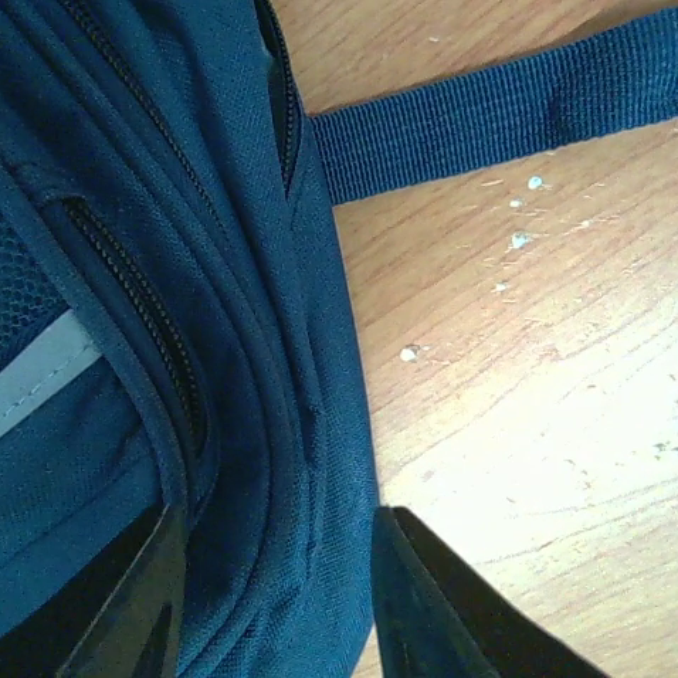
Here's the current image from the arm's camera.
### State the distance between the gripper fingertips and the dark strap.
11.7 cm

